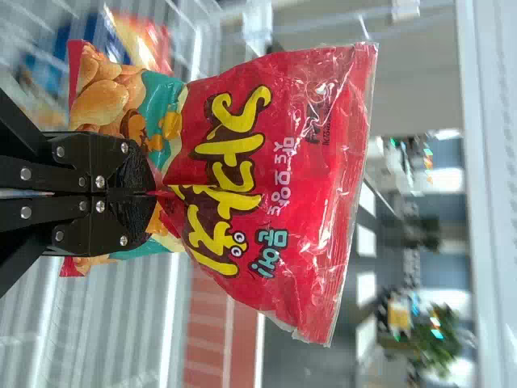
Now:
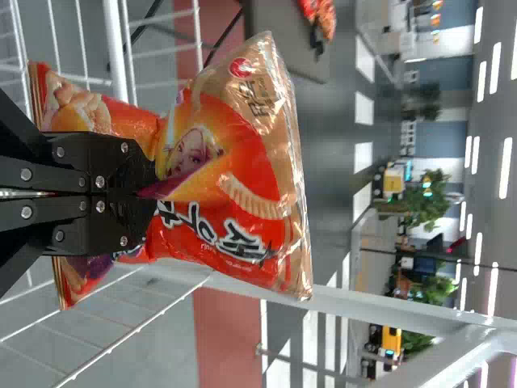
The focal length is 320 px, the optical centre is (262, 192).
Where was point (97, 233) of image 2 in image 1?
on the gripper
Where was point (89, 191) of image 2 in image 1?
on the gripper
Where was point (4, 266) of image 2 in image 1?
on the gripper
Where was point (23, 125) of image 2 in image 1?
on the gripper
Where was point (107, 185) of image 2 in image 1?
on the gripper
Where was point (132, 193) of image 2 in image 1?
on the gripper
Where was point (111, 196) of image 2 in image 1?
on the gripper
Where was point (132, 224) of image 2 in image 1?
on the gripper
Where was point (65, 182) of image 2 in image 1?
on the gripper
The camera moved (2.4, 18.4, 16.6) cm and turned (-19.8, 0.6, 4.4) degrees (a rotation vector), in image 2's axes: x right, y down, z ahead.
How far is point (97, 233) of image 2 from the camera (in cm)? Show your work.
Match in image 1: it moves with the camera, so can't triangulate
Estimated depth ≈ 13.4 cm
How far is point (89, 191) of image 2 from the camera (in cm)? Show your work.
Match in image 1: it moves with the camera, so can't triangulate
Estimated depth ≈ 13.2 cm
